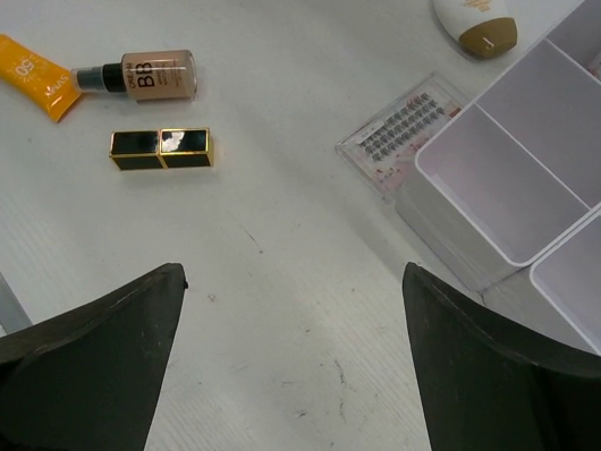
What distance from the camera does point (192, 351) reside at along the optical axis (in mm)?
304

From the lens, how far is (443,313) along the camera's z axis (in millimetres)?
106

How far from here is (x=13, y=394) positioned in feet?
0.219

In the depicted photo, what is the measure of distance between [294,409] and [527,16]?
0.410 metres

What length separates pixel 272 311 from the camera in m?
0.314

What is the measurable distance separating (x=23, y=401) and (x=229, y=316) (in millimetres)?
247

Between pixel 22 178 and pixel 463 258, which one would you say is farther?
pixel 22 178

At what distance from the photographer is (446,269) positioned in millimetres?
323

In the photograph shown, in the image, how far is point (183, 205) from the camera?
1.127 feet

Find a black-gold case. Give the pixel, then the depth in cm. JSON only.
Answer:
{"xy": [161, 149], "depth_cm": 33.7}

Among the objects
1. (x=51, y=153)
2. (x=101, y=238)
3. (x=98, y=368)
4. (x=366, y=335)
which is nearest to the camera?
(x=98, y=368)

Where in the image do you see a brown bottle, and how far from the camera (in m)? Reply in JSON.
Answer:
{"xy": [145, 75], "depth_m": 0.350}

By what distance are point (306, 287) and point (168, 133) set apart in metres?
0.158

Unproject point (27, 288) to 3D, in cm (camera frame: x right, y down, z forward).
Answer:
(-19.5, 4.5, 32.0)

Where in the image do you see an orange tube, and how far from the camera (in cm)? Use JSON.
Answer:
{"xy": [15, 68], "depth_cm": 36.8}

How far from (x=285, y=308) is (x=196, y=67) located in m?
0.227

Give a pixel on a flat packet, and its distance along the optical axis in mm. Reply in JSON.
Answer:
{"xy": [401, 137], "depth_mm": 367}

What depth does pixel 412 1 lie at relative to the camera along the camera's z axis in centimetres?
42.2

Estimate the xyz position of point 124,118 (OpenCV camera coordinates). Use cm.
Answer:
(-14.7, -8.9, 37.2)

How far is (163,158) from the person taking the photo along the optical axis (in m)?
0.339

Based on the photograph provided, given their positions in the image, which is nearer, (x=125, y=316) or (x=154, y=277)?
(x=125, y=316)
